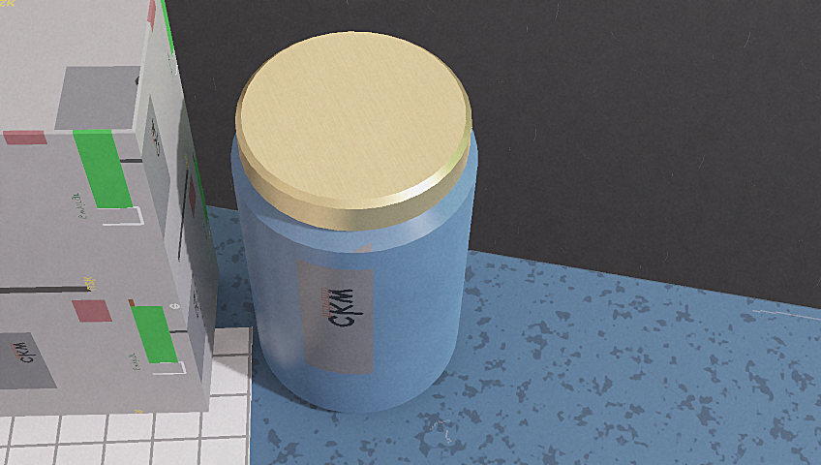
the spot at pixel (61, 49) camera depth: 31.6 centimetres
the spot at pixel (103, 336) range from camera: 38.4 centimetres
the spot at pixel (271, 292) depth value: 38.2 centimetres
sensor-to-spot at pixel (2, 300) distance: 36.3 centimetres
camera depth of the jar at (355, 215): 33.3 centimetres
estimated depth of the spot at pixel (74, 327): 37.9 centimetres
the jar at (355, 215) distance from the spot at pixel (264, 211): 3.3 centimetres
